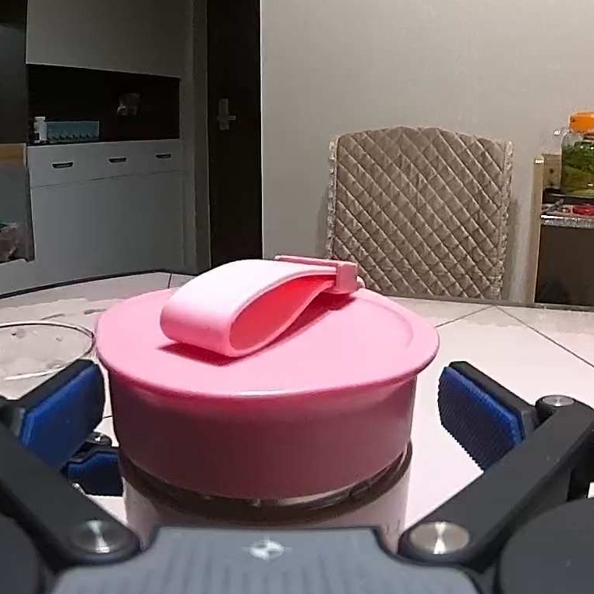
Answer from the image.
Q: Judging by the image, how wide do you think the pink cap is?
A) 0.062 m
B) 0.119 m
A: A
